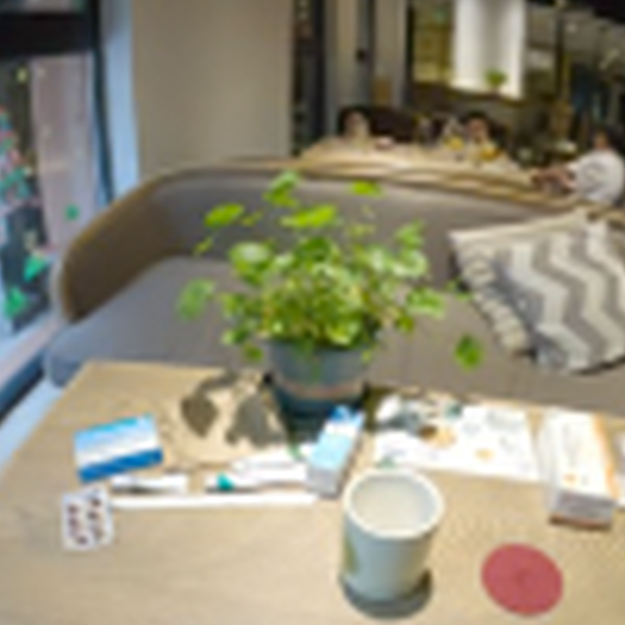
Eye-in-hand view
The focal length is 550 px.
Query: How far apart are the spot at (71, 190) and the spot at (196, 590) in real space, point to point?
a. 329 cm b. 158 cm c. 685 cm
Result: b.
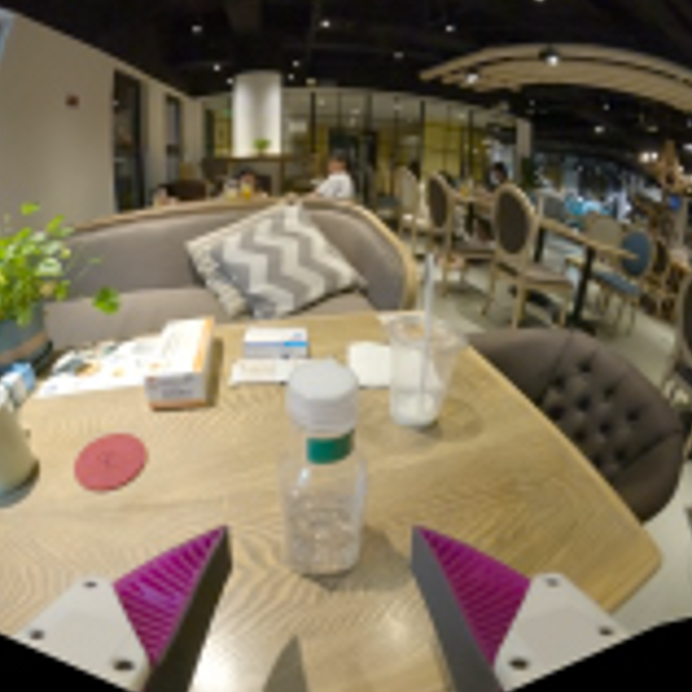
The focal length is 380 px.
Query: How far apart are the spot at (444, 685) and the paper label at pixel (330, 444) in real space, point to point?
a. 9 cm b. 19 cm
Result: b.
